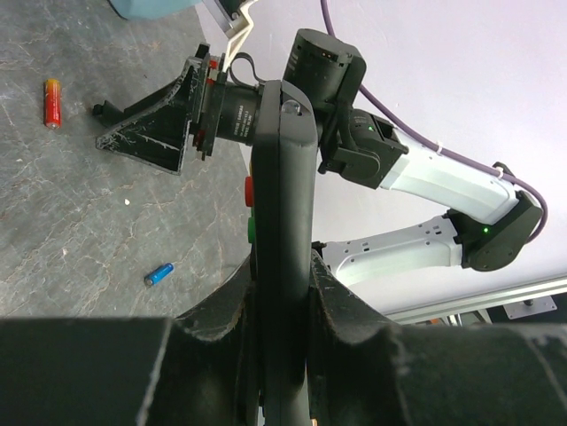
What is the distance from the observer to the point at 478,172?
1.351 ft

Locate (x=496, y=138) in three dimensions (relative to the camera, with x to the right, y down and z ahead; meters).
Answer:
(0.451, -0.164, 0.747)

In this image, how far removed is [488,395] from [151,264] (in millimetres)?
374

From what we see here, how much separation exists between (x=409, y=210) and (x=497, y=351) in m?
0.820

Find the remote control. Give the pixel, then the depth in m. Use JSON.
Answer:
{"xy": [282, 204], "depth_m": 0.083}

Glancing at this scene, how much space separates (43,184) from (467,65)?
2.586 ft

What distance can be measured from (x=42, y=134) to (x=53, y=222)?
0.239 feet

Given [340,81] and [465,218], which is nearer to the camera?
[340,81]

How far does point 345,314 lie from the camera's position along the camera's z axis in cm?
7.9

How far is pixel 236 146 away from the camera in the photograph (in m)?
0.782

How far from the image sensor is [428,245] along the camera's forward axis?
482mm

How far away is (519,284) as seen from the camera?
31.42 inches

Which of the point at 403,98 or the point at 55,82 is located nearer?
the point at 55,82

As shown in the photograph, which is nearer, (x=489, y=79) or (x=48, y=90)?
(x=48, y=90)

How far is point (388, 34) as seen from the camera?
0.739 m

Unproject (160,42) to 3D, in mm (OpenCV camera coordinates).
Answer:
(-199, -266, 534)

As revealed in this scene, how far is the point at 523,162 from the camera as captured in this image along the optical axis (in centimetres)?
74.9

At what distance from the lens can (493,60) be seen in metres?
0.720
